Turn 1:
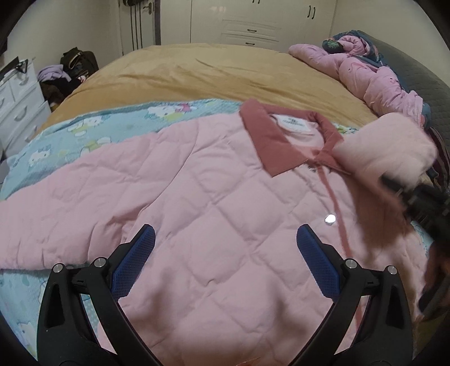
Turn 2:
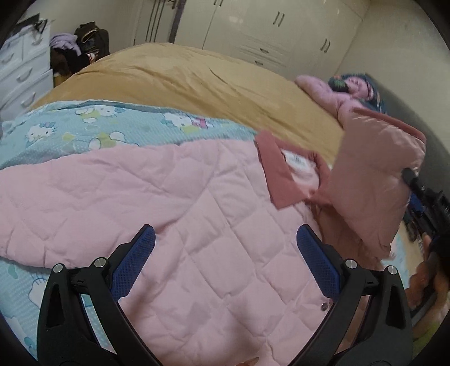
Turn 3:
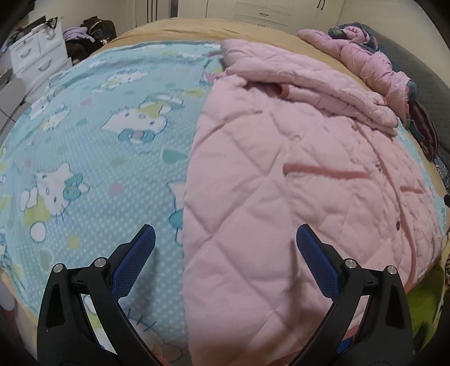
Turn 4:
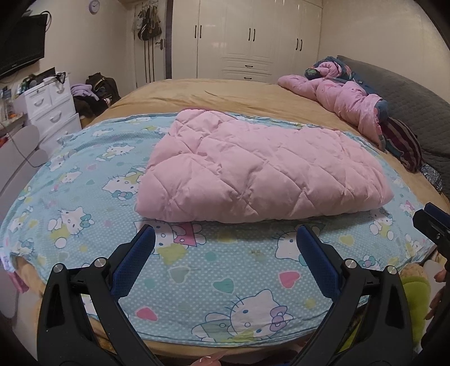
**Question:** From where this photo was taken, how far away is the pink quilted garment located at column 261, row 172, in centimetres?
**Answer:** 26.1 centimetres

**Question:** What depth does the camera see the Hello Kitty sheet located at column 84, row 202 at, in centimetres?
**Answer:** 28.3 centimetres

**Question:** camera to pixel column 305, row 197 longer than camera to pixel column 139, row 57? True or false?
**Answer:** False

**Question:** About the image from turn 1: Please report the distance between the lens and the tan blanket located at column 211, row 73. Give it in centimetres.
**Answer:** 54.5 centimetres

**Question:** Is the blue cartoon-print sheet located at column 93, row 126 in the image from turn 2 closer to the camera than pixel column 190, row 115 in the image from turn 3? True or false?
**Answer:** False

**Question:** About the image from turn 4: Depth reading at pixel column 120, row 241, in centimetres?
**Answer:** 23.5 centimetres

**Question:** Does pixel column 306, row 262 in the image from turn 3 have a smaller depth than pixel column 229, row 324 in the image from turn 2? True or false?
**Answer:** True

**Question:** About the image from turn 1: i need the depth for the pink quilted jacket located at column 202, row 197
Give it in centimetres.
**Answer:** 20.7 centimetres

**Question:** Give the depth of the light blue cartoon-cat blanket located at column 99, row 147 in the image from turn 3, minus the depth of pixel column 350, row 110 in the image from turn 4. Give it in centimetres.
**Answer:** -64.1 centimetres

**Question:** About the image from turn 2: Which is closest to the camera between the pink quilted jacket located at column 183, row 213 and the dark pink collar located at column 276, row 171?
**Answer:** The pink quilted jacket

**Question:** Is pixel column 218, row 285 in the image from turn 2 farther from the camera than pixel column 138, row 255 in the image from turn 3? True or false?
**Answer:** True

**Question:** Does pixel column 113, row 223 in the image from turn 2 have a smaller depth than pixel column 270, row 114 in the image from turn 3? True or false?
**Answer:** True

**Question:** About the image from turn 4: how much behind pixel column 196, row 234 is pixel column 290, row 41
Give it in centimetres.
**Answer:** 167.2 centimetres

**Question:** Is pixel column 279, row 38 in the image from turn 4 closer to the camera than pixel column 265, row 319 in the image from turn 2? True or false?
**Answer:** False

